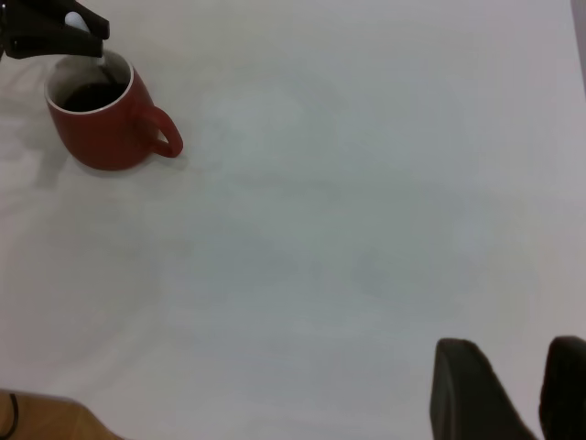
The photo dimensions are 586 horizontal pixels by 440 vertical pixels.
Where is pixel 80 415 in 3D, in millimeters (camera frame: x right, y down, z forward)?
(-168, 154, 453)

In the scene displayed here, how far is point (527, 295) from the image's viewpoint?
513mm

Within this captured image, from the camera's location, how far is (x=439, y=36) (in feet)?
2.207

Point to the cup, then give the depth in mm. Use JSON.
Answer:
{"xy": [100, 132], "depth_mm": 512}

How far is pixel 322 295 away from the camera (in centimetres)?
51.0

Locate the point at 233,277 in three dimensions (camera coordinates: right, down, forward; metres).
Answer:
(-0.051, 0.049, 0.517)

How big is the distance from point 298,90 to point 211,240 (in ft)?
0.686

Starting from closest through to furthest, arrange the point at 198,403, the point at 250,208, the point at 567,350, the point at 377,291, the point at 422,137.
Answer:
the point at 567,350
the point at 198,403
the point at 377,291
the point at 250,208
the point at 422,137

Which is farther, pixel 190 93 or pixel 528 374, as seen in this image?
pixel 190 93

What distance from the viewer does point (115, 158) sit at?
549 millimetres

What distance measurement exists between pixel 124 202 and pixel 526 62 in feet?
1.578

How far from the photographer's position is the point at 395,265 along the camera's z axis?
0.526m

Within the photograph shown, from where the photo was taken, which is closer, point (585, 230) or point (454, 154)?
point (585, 230)

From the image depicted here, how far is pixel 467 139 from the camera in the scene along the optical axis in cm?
59.9

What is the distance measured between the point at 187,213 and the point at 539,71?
434mm

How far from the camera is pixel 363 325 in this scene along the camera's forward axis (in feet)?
1.628

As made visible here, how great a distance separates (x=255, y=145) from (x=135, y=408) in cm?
28.4

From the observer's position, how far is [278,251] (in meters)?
0.531
